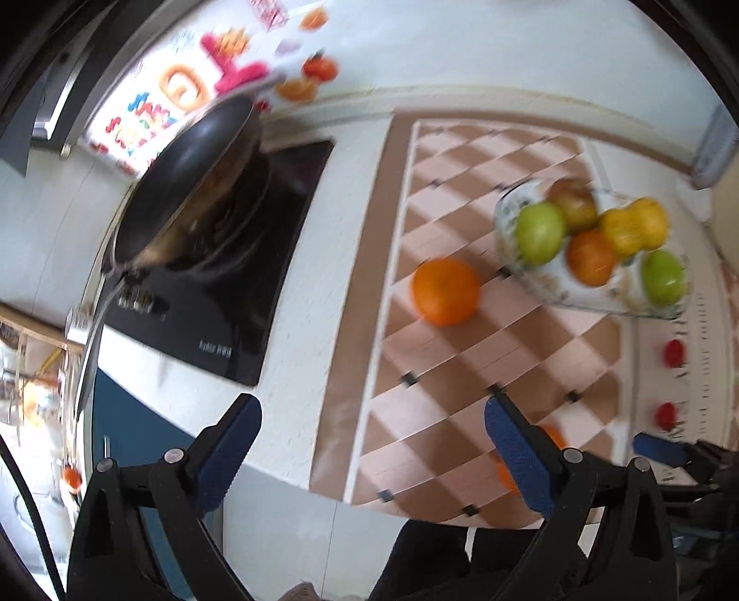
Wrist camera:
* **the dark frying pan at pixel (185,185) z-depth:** 381 millimetres
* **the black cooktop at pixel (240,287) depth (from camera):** 357 millimetres
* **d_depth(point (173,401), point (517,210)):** 74 millimetres
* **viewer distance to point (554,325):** 242 millimetres
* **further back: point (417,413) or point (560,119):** point (560,119)
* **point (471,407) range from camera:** 243 millimetres
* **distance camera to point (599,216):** 209 millimetres
